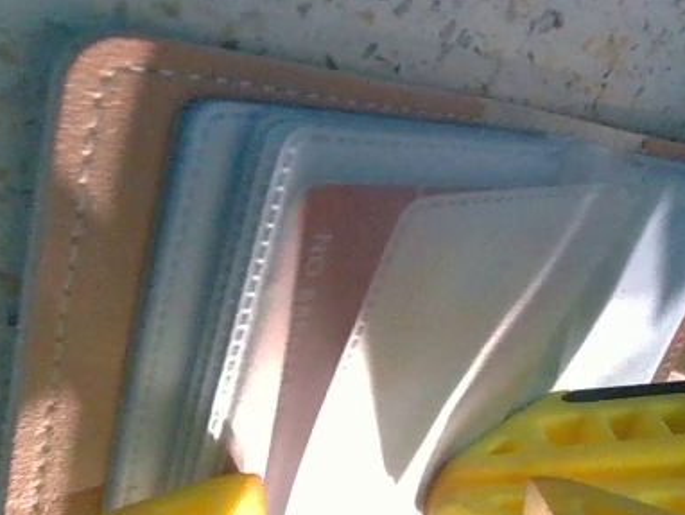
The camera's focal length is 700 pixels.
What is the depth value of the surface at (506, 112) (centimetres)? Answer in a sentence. The surface at (506, 112) is at a depth of 10.6 centimetres.
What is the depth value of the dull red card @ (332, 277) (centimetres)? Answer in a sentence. The dull red card @ (332, 277) is at a depth of 9.0 centimetres.
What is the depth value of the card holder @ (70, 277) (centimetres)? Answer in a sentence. The card holder @ (70, 277) is at a depth of 7.5 centimetres.
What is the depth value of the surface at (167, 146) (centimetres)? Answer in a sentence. The surface at (167, 146) is at a depth of 7.4 centimetres.
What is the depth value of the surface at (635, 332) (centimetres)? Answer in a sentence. The surface at (635, 332) is at a depth of 15.7 centimetres.
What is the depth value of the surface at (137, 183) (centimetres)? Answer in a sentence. The surface at (137, 183) is at a depth of 7.4 centimetres.
